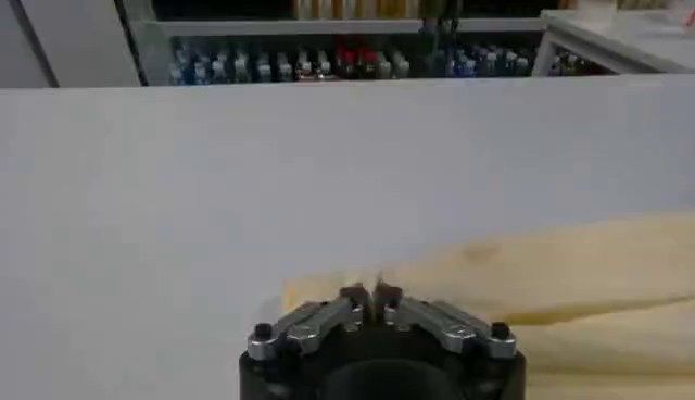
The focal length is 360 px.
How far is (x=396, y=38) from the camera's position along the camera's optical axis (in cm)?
141.2

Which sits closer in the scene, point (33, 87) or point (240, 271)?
point (240, 271)

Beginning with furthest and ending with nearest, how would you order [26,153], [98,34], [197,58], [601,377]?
[98,34], [197,58], [26,153], [601,377]

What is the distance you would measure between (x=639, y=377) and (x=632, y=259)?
0.104 metres

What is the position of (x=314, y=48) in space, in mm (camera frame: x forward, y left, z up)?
(1391, 133, 608)

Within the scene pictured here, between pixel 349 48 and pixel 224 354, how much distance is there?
130.0cm

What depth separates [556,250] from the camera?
28.1 centimetres

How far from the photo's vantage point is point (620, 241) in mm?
293

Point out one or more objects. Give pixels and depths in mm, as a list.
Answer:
- clothes [565, 272]: 267 mm

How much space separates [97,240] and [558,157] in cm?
45.5

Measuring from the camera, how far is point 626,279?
0.265m

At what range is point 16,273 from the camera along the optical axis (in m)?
0.244

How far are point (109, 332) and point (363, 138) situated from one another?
0.299 metres

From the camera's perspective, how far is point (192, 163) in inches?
14.16

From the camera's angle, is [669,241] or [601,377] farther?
[669,241]

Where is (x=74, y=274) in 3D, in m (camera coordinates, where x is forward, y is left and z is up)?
(0.245, 0.189, -0.048)

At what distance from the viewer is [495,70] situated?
1.393 meters

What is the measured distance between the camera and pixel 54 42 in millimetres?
1563
